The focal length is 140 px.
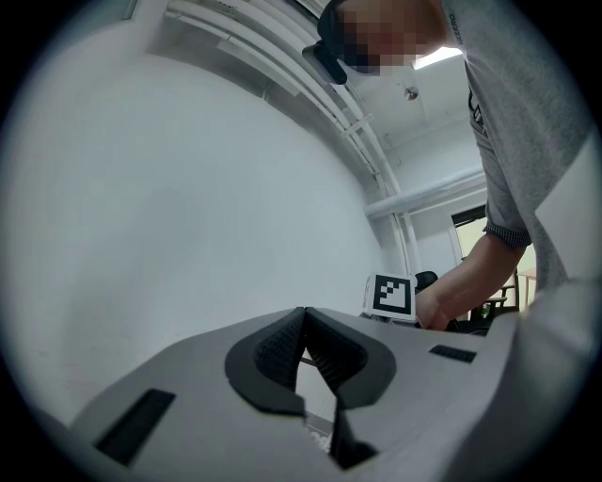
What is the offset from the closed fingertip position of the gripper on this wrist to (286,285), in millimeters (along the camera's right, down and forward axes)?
(-82, 176, 546)

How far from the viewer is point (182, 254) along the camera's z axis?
38.5 cm

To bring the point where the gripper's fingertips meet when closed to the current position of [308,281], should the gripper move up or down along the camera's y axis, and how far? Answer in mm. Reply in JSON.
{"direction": "down", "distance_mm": 187}

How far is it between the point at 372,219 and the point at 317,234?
1329mm

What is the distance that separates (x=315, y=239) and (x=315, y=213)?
207mm

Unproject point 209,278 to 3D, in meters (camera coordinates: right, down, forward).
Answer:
(-0.317, 0.139, 0.427)

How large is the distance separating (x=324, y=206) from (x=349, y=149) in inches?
64.89

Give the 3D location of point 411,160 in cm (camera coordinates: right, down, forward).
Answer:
(164.4, -115.9, 166.3)

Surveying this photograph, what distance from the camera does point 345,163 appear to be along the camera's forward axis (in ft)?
5.808

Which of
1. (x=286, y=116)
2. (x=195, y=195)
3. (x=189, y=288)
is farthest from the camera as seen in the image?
(x=286, y=116)

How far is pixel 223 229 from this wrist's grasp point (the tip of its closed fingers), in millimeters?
524

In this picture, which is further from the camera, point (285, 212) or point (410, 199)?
point (410, 199)

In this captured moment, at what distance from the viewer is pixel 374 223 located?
1.974 m

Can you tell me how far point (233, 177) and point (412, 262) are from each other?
6.999 ft

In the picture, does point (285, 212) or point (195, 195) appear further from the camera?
point (285, 212)

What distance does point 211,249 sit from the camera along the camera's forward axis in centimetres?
46.3

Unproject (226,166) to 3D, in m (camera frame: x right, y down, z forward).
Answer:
(-0.368, -0.349, 0.602)

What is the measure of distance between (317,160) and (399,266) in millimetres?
1753

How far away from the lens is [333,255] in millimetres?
1009

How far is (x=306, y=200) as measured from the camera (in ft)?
3.163

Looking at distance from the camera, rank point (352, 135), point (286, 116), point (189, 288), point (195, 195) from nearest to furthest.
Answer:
point (189, 288), point (195, 195), point (286, 116), point (352, 135)

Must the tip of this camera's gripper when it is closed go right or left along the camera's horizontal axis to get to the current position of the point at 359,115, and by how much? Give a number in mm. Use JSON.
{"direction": "right", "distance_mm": 600}

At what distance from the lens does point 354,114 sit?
3.973 ft

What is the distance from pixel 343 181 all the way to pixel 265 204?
115.4 centimetres

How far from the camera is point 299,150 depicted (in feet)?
3.590

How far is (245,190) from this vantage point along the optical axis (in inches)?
25.31

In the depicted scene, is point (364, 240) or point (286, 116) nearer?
point (286, 116)
